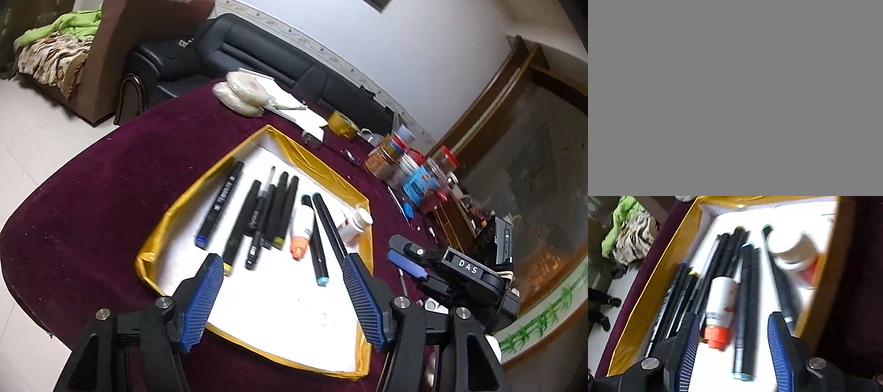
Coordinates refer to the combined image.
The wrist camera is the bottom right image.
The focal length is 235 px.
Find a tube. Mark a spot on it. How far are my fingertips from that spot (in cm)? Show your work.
Where the fingertips would meet: pixel (732, 324), depth ≈ 12.9 cm
Tube: pixel (723, 304), depth ≈ 21.3 cm
Ahead = object depth − fingertip depth = 21.3 − 12.9 = 8.4 cm
Right of the fingertips ≈ -0.7 cm
Down from the fingertips ≈ 0.4 cm
Total distance = √(ahead² + right² + down²) = √(8.4² + (-0.7)² + 0.4²) = 8.4 cm
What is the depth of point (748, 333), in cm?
19.1
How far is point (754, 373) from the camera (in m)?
0.176
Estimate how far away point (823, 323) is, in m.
0.153
